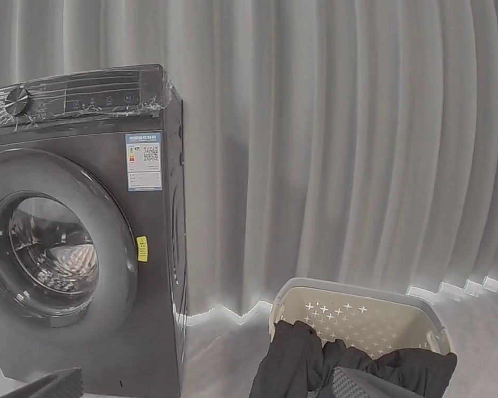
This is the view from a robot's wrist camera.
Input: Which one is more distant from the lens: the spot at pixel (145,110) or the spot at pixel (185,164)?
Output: the spot at pixel (185,164)
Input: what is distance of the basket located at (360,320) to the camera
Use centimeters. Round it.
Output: 67 centimeters
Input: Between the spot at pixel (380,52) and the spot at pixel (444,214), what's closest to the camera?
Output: the spot at pixel (380,52)
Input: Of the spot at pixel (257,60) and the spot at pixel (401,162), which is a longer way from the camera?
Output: the spot at pixel (401,162)
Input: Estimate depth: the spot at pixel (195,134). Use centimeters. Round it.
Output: 91 centimeters
